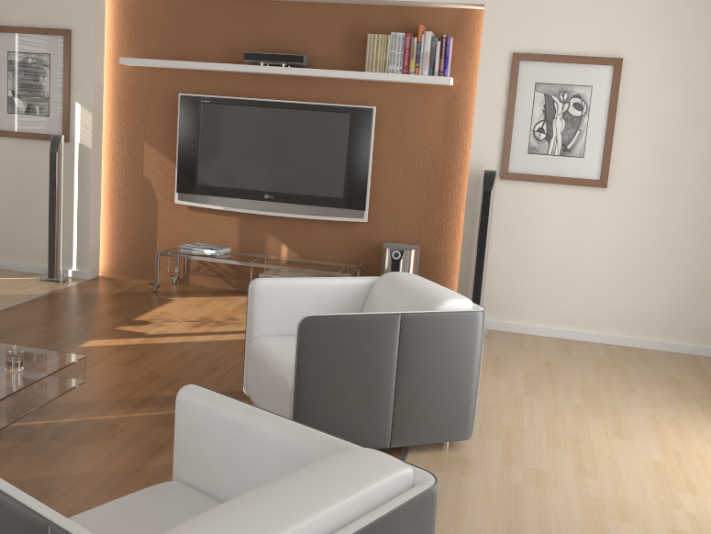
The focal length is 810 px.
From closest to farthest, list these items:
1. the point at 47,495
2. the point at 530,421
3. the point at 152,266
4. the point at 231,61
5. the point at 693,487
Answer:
the point at 47,495, the point at 693,487, the point at 530,421, the point at 231,61, the point at 152,266

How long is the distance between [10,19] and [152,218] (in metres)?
1.94

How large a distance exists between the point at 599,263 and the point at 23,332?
3901 millimetres

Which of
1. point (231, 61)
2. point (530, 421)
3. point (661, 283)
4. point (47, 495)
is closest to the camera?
point (47, 495)

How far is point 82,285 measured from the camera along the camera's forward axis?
640cm

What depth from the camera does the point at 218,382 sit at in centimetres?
441

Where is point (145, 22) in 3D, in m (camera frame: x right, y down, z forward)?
(-1.69, -1.96, 6.46)

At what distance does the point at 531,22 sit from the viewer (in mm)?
5633

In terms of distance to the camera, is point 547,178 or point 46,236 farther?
point 46,236

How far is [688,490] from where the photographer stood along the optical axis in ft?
11.6

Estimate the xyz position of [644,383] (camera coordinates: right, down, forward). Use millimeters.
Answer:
(1756, 705, 5002)

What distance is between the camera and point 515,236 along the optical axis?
590 centimetres

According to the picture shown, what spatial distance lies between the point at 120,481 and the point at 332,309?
4.54 ft

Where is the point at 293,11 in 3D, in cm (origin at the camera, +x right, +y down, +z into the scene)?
(-48, -196, 620)

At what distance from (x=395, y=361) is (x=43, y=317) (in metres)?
2.95

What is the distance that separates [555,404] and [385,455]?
2.80 meters

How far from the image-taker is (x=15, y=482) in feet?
10.2

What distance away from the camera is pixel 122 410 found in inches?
154

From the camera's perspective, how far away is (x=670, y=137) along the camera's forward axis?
557cm

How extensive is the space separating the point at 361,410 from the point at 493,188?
2627mm

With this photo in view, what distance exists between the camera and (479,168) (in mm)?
5867

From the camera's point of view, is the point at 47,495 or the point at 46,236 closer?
the point at 47,495

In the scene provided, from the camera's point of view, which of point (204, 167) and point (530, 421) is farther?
point (204, 167)
